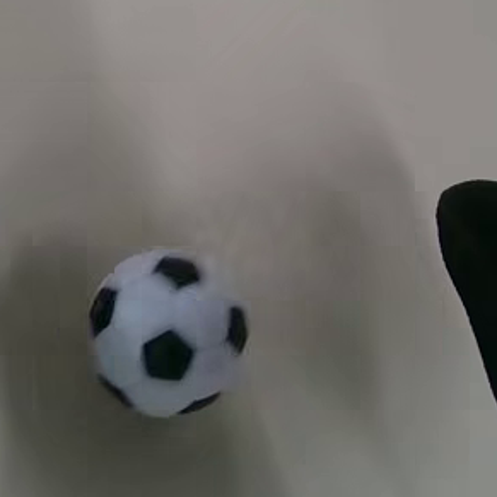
Query: the soccer ball how wide
Result: roughly 2 centimeters
Query: Estimate the distance between the camera and the soccer ball.
Result: I'd estimate 9 centimeters.
